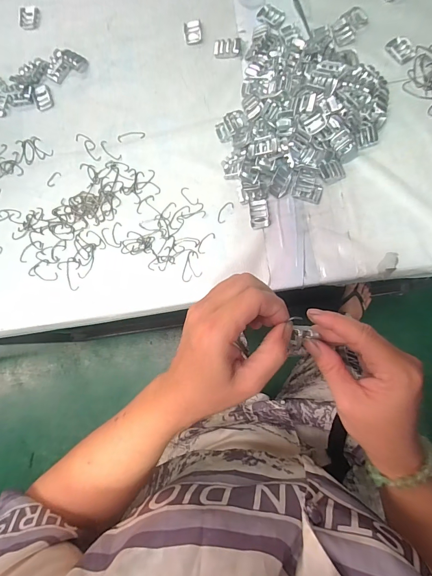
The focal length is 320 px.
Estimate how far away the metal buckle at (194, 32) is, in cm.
47.4
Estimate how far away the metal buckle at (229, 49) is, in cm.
46.2
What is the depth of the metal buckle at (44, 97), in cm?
49.0
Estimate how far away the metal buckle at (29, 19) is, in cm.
51.1
